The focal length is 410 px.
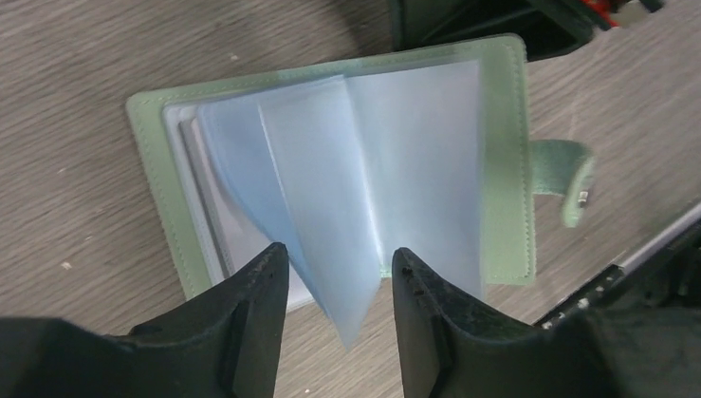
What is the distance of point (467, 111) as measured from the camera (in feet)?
0.524

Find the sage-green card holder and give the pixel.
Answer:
(512, 145)

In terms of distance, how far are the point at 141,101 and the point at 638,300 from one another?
322mm

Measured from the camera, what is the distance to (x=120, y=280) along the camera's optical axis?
0.164m

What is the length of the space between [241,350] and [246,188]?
0.289 feet

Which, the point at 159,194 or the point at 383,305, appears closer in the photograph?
the point at 159,194

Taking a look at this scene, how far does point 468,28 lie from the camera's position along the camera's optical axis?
0.454 ft

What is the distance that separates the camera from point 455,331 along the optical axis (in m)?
0.070

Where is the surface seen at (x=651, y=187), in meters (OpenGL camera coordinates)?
(0.202, 0.008, -0.275)

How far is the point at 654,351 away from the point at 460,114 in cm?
13.7

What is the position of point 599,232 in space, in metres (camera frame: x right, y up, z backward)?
(0.161, -0.022, -0.265)

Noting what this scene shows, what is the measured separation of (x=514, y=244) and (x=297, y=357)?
0.382 ft

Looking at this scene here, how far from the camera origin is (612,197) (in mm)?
263

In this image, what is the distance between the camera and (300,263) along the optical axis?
0.556 ft

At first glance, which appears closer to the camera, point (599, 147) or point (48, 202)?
point (48, 202)

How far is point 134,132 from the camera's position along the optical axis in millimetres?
156

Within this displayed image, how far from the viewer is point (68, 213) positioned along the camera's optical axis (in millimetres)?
152

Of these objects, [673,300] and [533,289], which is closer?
[533,289]
